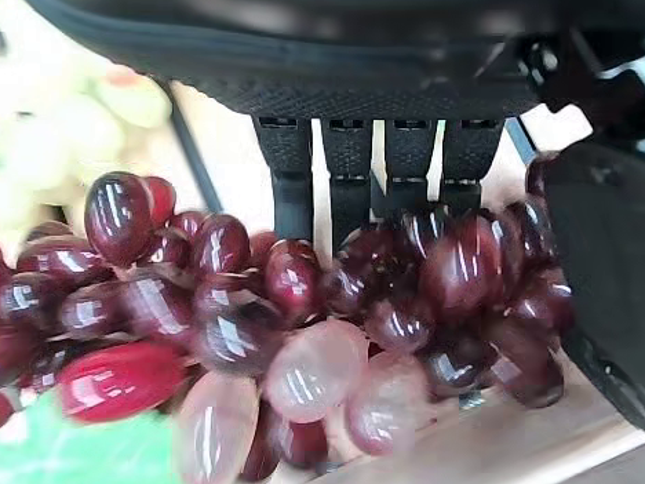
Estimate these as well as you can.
- measured depth of point <591, 400>: 121 mm
- point <498, 415> vs point <234, 139> nearer: Point <498, 415>
- point <115, 299>–point <598, 414> distance: 142 mm
